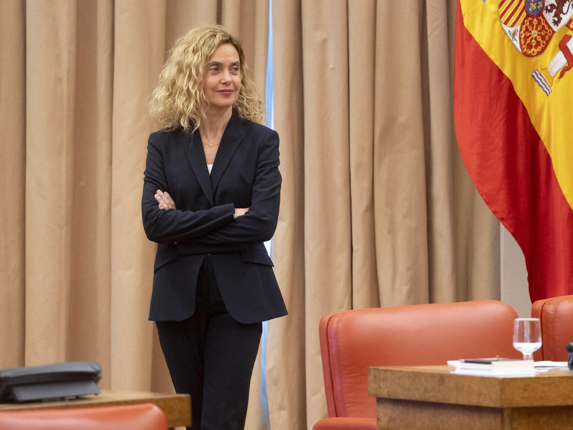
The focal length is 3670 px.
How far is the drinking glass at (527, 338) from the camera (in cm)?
1022.4
